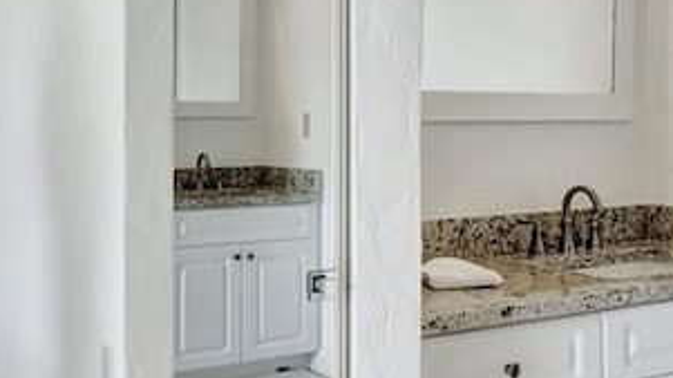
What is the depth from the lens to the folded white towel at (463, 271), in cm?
232.1
